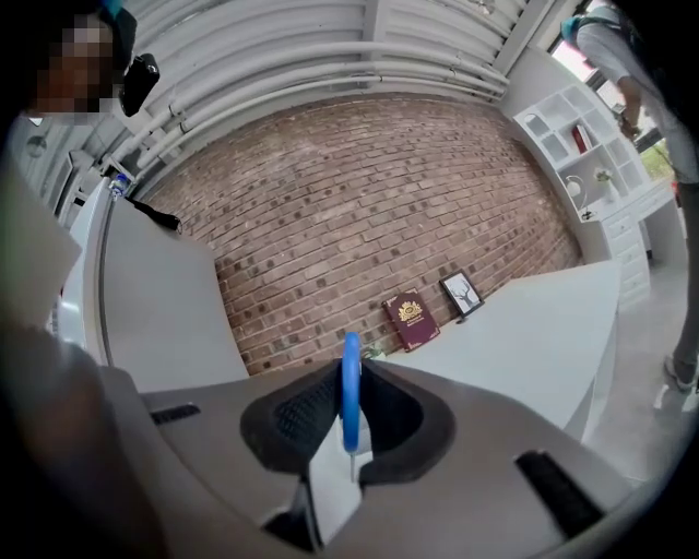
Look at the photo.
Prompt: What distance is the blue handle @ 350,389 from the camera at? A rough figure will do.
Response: 9 centimeters

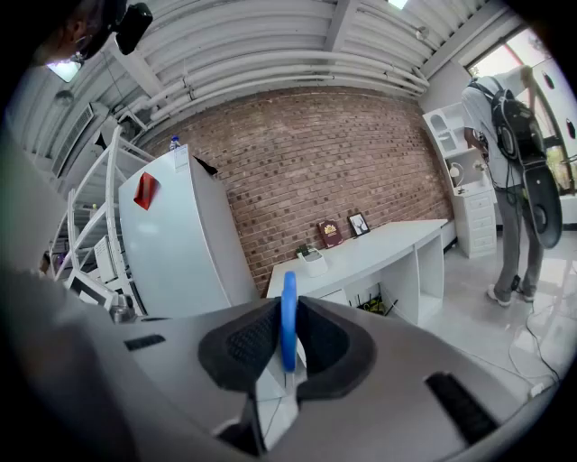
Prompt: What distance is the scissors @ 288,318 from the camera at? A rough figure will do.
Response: 9 centimeters

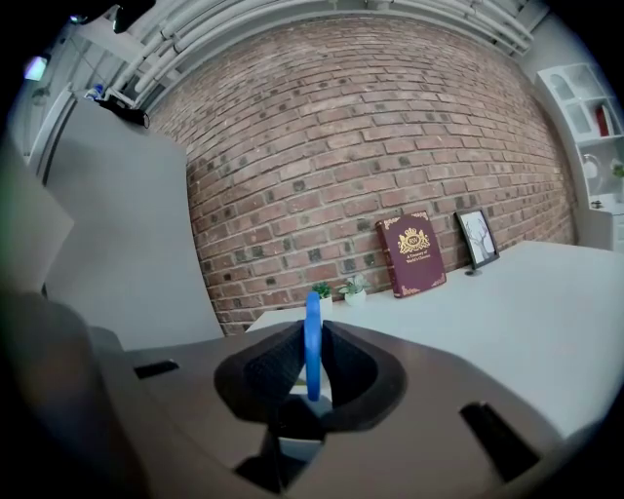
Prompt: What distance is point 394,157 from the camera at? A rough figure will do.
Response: 42 centimeters

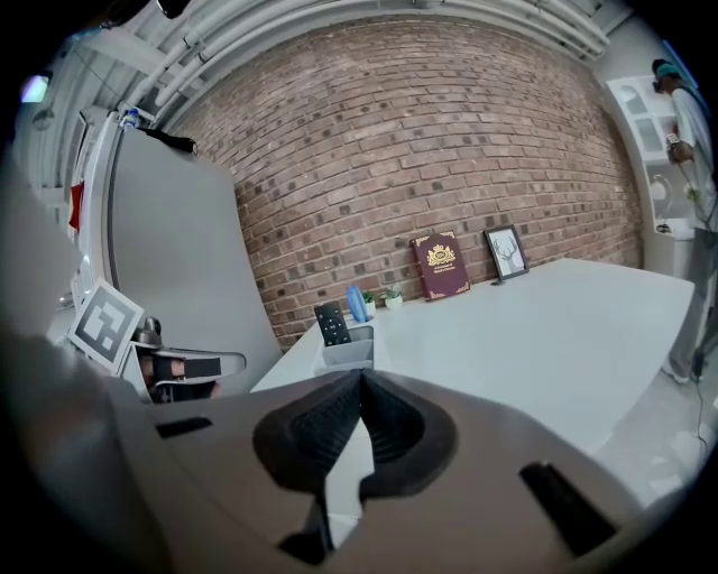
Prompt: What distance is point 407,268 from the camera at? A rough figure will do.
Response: 64 centimeters

